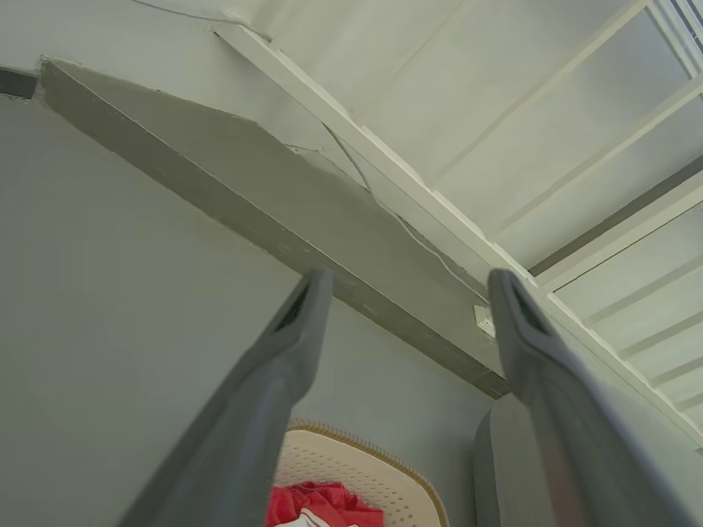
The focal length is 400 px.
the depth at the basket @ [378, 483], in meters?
The camera is 0.527 m from the basket @ [378, 483].

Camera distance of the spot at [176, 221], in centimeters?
Approximately 65.8 cm.

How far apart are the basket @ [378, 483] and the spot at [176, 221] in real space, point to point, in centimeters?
I'd say 49.8 cm.

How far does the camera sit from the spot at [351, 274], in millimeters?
Approximately 758 mm.

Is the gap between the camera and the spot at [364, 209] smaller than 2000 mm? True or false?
True.

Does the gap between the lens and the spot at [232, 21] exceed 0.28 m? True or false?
True.

